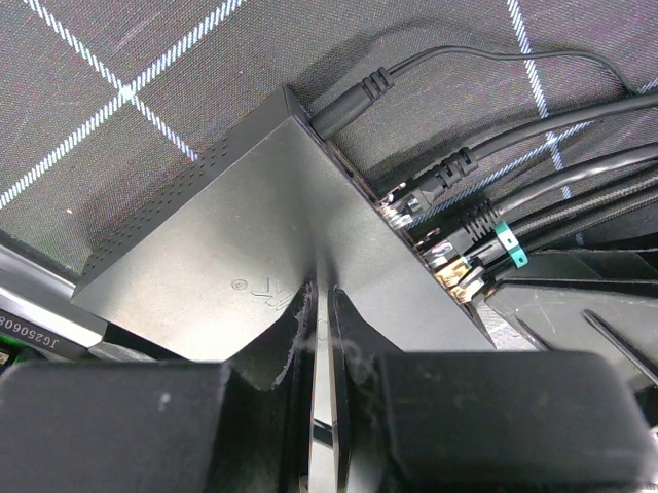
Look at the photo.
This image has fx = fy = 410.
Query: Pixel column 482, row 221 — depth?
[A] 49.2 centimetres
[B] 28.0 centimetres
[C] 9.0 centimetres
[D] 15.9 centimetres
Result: D
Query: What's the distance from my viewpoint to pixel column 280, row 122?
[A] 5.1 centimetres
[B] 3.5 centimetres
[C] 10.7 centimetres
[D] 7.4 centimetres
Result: C
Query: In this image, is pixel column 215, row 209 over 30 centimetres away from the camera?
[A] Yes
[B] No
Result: B
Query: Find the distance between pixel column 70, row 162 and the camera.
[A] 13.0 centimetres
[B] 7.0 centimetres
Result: A
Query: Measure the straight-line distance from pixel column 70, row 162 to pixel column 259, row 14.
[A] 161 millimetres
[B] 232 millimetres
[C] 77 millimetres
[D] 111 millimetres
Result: C
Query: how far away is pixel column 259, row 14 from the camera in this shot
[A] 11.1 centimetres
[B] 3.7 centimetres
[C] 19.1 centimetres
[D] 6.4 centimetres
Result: A
